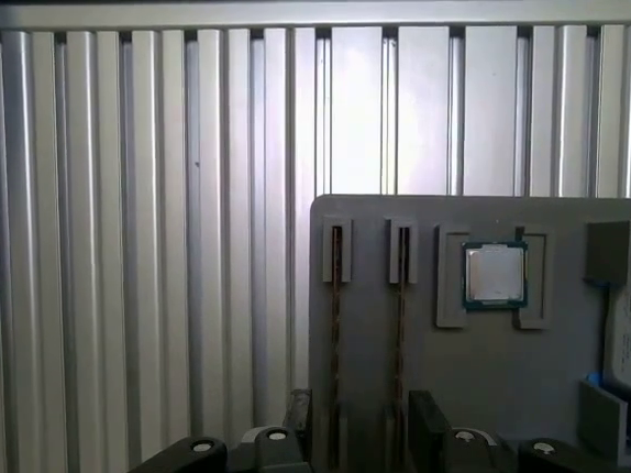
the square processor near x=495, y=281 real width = 3.5 centimeters.
